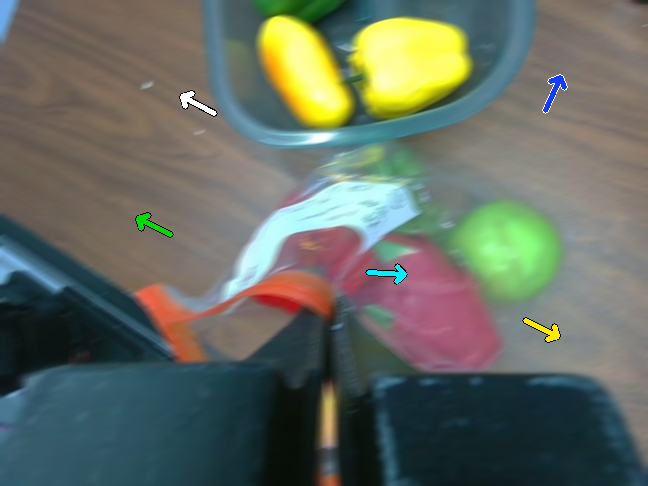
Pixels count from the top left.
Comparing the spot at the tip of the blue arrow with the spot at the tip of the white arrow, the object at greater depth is the spot at the tip of the white arrow.
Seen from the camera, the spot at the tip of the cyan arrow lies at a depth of 0.244 m.
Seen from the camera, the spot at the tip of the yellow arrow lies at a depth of 0.336 m.
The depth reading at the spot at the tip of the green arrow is 0.438 m.
